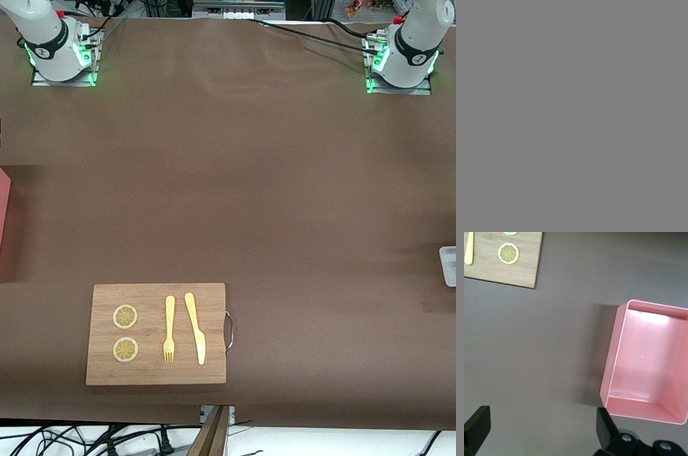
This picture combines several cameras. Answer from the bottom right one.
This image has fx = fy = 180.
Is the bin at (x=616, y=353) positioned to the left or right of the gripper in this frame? right
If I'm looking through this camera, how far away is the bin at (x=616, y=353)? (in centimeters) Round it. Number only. 48
